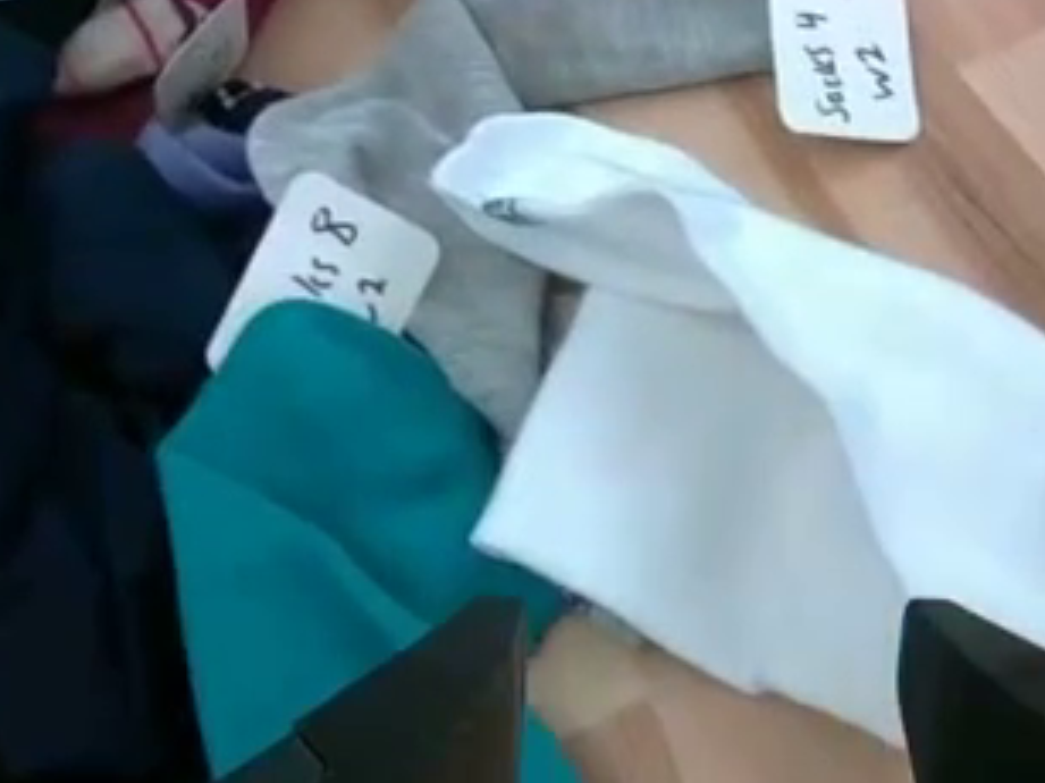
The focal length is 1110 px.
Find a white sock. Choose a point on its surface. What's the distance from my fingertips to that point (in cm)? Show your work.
Where the fingertips would meet: pixel (721, 648), depth ≈ 11.0 cm
White sock: pixel (849, 447), depth ≈ 18.0 cm
Ahead = object depth − fingertip depth = 18.0 − 11.0 = 7.0 cm
Right of the fingertips ≈ 2.7 cm
Down from the fingertips ≈ -2.0 cm
Straight-line distance = √(ahead² + right² + down²) = √(7.0² + 2.7² + (-2.0)²) = 7.8 cm
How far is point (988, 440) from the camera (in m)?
0.19
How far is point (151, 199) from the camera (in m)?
0.24
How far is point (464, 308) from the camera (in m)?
0.24
